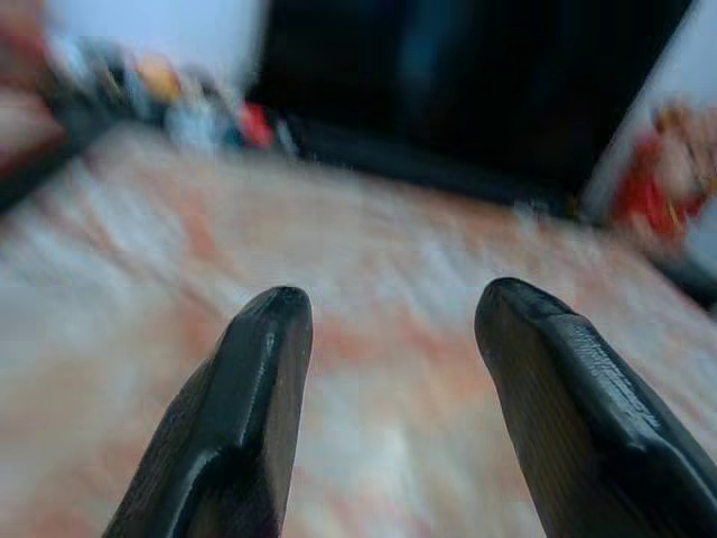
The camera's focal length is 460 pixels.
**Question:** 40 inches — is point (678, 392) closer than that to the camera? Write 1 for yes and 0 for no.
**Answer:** 1

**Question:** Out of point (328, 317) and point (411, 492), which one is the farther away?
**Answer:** Point (328, 317).

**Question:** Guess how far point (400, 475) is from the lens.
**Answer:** Approximately 11.6 inches.

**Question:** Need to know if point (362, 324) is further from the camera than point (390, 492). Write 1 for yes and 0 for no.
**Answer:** 1

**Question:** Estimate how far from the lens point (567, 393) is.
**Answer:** Approximately 2.5 inches.

